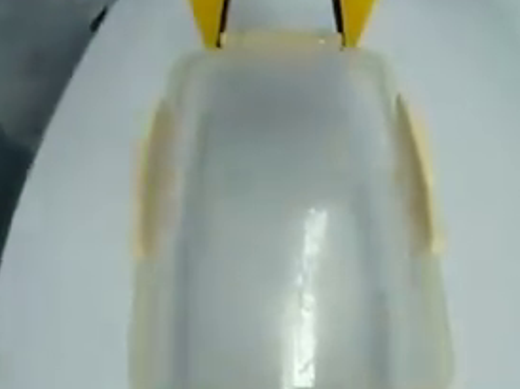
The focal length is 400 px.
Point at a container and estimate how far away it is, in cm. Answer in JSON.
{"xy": [289, 249], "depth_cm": 19.5}
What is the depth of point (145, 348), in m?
0.193
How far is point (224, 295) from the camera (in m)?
0.187
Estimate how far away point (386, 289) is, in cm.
19.1
